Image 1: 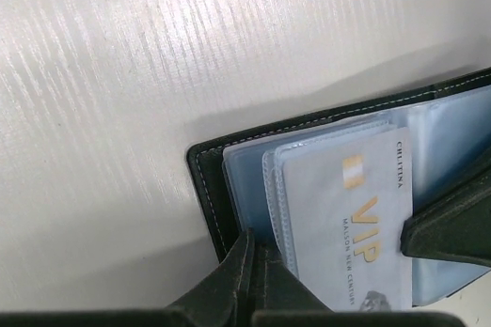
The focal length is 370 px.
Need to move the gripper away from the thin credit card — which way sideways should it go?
left
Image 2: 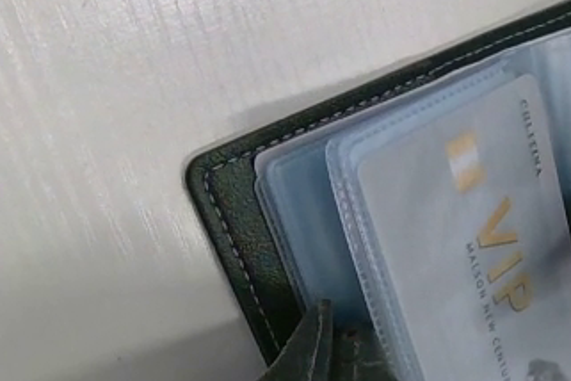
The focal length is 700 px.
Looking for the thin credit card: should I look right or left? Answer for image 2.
right
